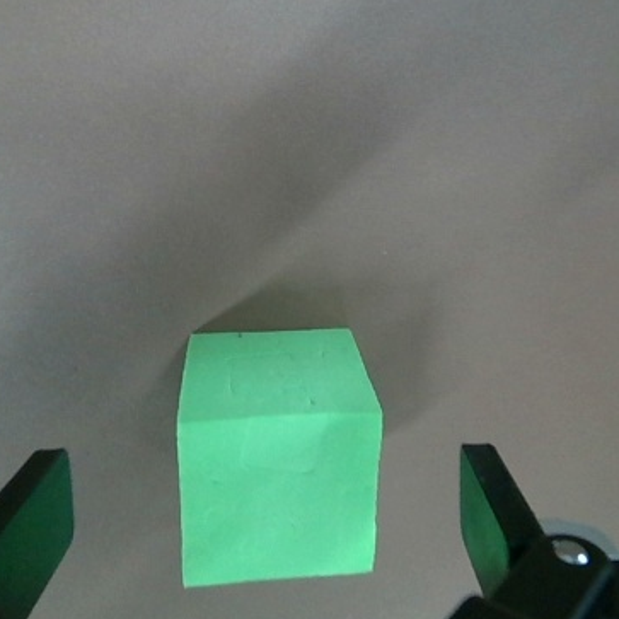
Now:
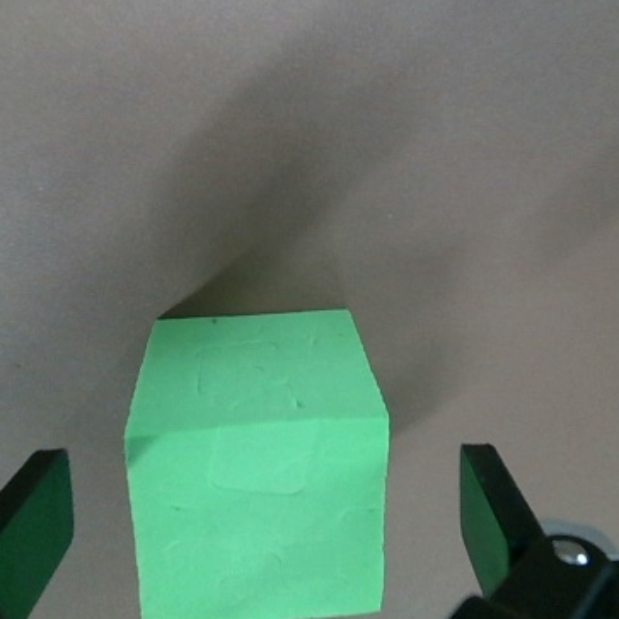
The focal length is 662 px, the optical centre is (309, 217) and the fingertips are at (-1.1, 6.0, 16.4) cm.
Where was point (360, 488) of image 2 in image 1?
[359, 470]
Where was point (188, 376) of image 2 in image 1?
[222, 378]
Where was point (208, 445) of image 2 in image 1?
[242, 432]
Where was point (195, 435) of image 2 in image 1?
[232, 424]
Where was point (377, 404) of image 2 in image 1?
[373, 403]
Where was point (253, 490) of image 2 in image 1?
[275, 469]
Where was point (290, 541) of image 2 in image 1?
[303, 511]
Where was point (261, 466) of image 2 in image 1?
[282, 449]
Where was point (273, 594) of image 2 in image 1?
[288, 554]
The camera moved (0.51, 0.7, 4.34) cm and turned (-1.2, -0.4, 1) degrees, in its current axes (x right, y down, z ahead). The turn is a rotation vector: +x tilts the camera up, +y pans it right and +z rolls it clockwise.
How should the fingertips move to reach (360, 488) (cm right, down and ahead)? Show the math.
Match in image 1: (359, 470)
Lens distortion: small
Corrected for the turn = (359, 470) rotated by (1.2, 0.4, -1) degrees = (368, 453)
Shift in y = 453 - 488 = -35 px
Pixels from centre = 453 - 217 = 236 px
Depth = (focal length * move down - pixels from centre * move ahead) / shift = (662 * 0.7 - 236 * 4.34) / (-35) = (463.4 - 1024.24) / (-35) = -560.84 / (-35) = 16.0 cm
Right of the camera = (x - centre x) * depth / focal length = (360 - 309) * 16.0 / 662 = 1.2 cm
Down from the camera = (y - centre y) * depth / focal length = (488 - 217) * 16.0 / 662 = 6.5 cm
Offset = (right, down, depth) - fingertips = (1.2, 6.5, 16.0) - (-1.1, 6.0, 16.4) = (2.3, 0.5, -0.4) cm
If I closed now, would that point be between the fingertips? maybe
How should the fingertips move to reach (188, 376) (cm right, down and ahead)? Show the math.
Match in image 1: (222, 378)
Lens distortion: small
Corrected for the turn = (222, 378) rotated by (1.2, 0.4, -1) degrees = (230, 365)
Shift in x = 230 - 188 = 42 px
Pixels from centre = 230 - 309 = -79 px
Depth = (focal length * move right - pixels from centre * move ahead) / shift = (662 * 0.51 - (-79) * 4.34) / 42 = (337.62 - (-342.86)) / 42 = 680.48 / 42 = 16.2 cm
Right of the camera = (x - centre x) * depth / focal length = (188 - 309) * 16.2 / 662 = -3.0 cm
Down from the camera = (y - centre y) * depth / focal length = (376 - 217) * 16.2 / 662 = 3.9 cm
Offset = (right, down, depth) - fingertips = (-3.0, 3.9, 16.2) - (-1.1, 6.0, 16.4) = (-1.9, -2.1, -0.2) cm
If I closed now, would that point be between the fingertips? no
